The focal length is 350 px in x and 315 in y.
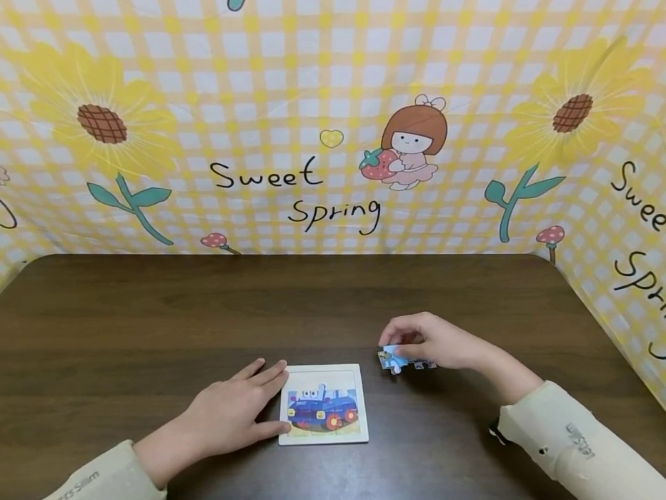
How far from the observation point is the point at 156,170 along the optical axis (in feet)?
1.612

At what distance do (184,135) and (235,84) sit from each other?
103 mm

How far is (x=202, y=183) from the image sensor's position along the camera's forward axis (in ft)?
1.679

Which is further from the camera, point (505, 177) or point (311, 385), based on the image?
point (505, 177)

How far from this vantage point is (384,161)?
20.68 inches

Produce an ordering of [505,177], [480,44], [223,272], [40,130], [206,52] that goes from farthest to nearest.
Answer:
[223,272]
[505,177]
[40,130]
[480,44]
[206,52]

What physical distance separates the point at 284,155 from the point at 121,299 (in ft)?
1.296

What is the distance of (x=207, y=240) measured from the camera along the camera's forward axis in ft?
2.073

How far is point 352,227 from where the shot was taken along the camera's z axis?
2.069 feet

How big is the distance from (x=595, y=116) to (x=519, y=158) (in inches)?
4.41

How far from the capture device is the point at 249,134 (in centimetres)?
45.7

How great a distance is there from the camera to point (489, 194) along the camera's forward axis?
1.927 feet

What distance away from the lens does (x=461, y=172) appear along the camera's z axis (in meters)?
0.548

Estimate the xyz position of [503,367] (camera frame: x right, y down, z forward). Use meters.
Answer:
(0.181, 0.138, 0.377)

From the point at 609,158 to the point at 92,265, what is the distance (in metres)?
0.916

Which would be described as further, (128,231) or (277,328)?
(128,231)

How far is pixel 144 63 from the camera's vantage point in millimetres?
370

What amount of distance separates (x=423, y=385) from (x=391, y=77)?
17.51 inches

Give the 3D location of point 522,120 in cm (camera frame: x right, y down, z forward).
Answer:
(26.1, -19.8, 48.8)

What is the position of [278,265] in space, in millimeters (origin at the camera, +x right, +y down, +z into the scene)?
(-105, 34, 665)

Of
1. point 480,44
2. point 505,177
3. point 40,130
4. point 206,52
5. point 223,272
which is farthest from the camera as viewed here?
point 223,272

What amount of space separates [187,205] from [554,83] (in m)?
0.545

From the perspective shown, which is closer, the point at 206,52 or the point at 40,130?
the point at 206,52
